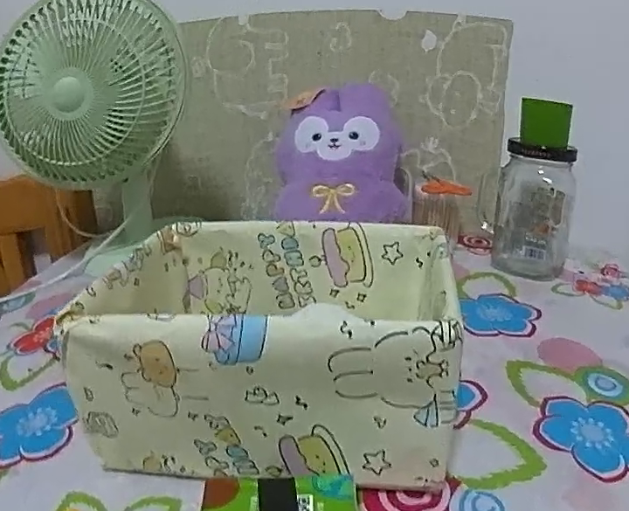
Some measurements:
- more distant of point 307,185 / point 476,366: point 307,185
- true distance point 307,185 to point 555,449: 37.4 centimetres
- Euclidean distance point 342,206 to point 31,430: 36.1 centimetres
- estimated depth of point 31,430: 32.0 centimetres
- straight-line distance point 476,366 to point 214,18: 54.3 centimetres
